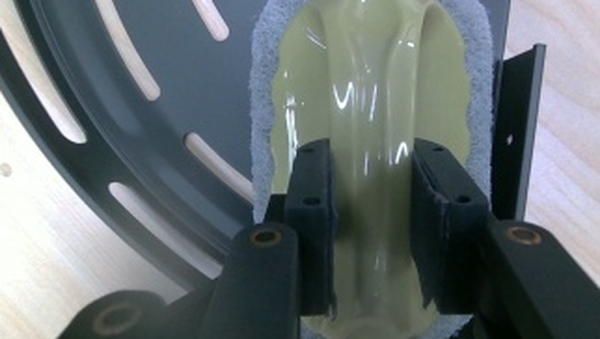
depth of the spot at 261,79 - 5.0 inches
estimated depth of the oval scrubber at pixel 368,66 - 3.6 inches
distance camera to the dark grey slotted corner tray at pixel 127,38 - 7.2 inches
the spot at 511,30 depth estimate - 6.2 inches
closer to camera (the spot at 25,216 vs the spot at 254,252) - The spot at 254,252
